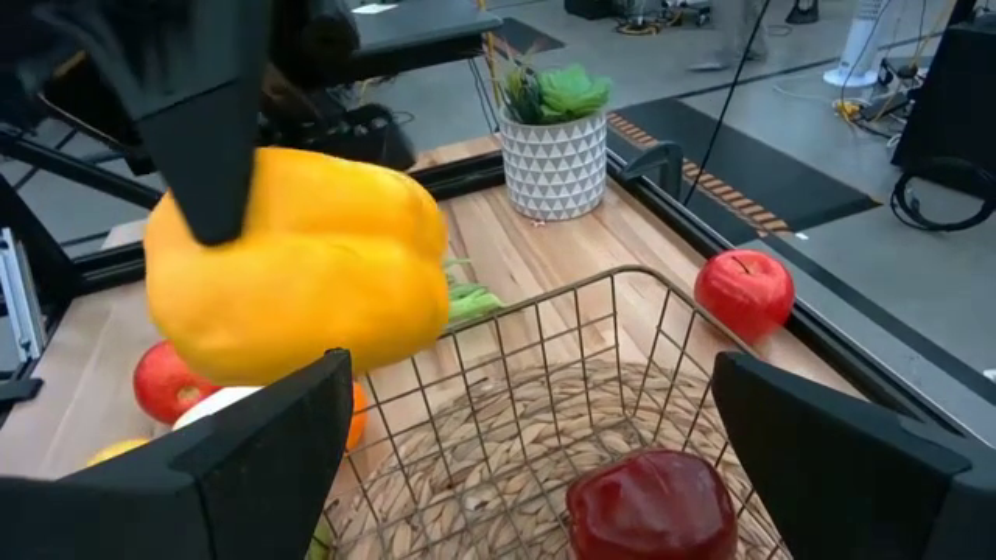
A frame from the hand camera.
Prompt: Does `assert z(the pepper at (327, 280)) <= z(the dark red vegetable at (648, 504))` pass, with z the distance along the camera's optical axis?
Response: yes

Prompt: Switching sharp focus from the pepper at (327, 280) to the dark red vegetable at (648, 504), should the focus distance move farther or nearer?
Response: farther

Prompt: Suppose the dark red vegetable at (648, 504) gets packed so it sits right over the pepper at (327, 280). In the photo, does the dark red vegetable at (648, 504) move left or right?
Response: left

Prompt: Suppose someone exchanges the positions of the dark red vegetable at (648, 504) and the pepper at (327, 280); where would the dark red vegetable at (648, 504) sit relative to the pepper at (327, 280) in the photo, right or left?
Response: left

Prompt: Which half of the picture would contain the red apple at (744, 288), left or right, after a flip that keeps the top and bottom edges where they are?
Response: left

